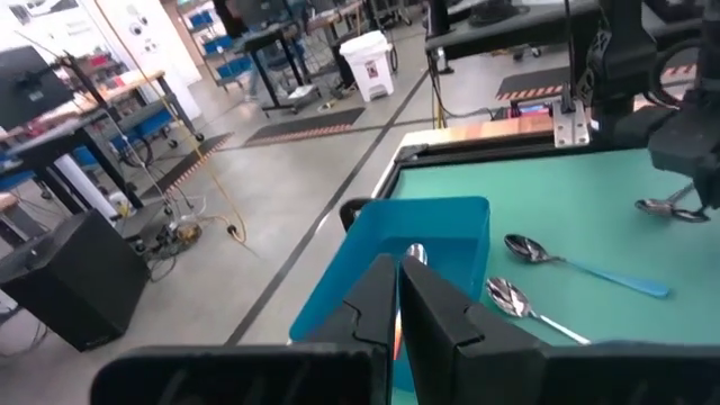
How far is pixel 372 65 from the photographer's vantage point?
365.5 cm

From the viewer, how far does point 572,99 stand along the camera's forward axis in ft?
2.270

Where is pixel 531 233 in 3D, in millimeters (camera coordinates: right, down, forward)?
(226, 37, 487)

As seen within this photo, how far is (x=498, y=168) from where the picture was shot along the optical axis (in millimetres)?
630

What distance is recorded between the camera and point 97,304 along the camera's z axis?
190.9 cm

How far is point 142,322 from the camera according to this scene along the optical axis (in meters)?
2.059

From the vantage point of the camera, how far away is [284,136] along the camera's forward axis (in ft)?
12.569

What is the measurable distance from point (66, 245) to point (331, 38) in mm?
3746

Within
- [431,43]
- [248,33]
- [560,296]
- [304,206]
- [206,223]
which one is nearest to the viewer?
[560,296]

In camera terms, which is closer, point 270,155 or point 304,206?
point 304,206

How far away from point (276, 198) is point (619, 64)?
2.494 metres

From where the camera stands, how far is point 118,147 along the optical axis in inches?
138.52

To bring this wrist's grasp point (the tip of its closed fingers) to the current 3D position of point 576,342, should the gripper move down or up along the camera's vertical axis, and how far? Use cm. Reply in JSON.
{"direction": "down", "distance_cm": 11.5}

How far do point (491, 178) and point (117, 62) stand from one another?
5.890 m

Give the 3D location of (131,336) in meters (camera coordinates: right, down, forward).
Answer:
(-1.272, 0.718, 1.978)

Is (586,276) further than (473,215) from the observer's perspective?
No

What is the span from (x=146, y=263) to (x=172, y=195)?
1083 mm

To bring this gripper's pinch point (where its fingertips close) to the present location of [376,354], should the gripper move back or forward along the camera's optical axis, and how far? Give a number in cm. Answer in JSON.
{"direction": "back", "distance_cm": 7.3}

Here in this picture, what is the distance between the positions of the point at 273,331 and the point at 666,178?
1559mm

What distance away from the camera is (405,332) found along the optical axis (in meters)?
0.092

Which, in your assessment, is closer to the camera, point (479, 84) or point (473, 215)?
point (473, 215)

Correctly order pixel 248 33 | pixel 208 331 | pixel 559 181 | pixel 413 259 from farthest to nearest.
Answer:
pixel 248 33, pixel 208 331, pixel 559 181, pixel 413 259

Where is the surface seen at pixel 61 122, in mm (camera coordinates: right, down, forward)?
(-2384, -662, 2848)

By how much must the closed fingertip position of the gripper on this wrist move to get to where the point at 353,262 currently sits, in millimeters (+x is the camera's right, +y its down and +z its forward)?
(-23, 60, 401)

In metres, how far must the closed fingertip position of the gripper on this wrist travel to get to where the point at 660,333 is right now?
0.363

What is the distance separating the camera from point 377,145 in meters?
2.931

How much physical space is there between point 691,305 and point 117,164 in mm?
3697
